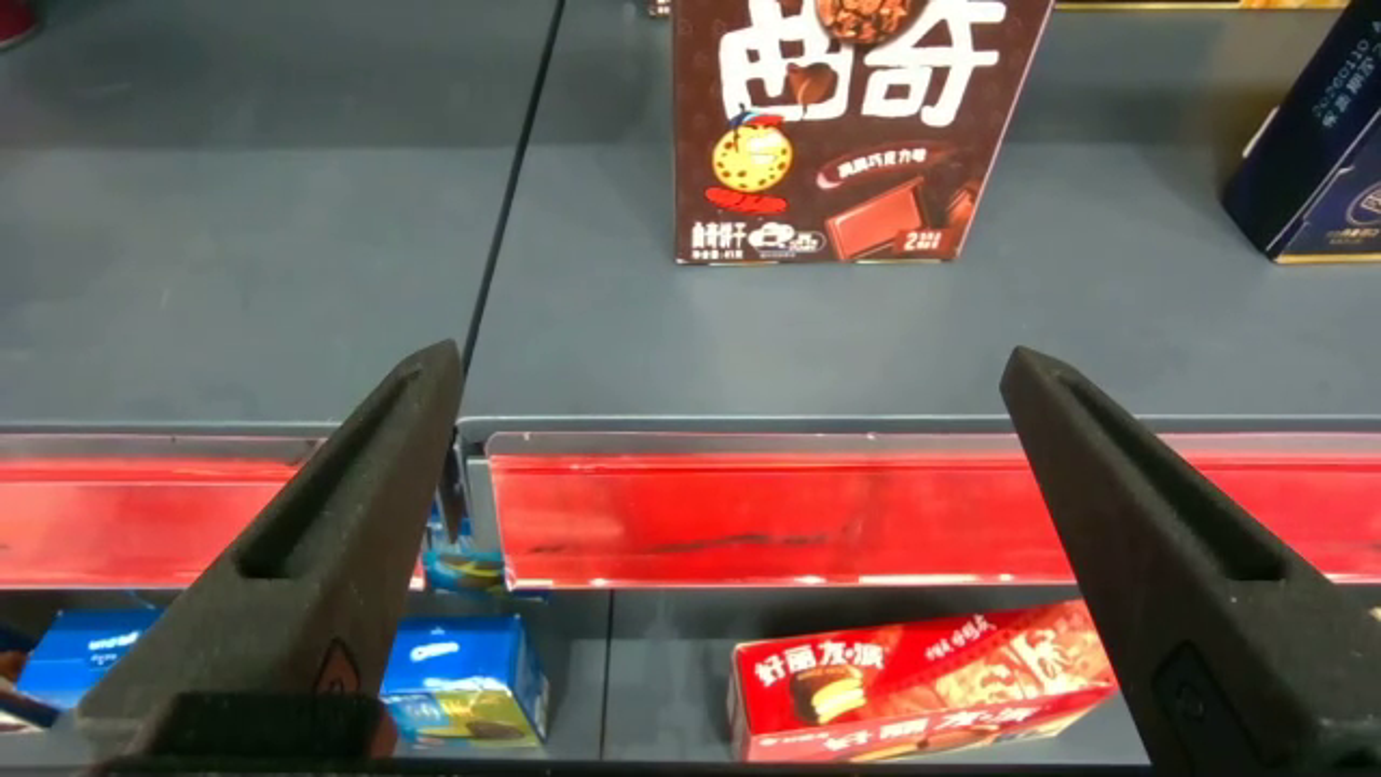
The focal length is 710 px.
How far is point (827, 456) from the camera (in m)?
0.180
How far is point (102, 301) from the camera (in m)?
0.215
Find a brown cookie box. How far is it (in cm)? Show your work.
Location: (857, 126)
Edge pixels: (674, 132), (1004, 132)
Apparent size = 1004 - 674 = 330 px
True size ≈ 8.7 cm
Depth = focal length · true size / apparent size = 710 · 8.7 / 330 = 18.7 cm
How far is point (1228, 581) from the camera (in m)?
0.074
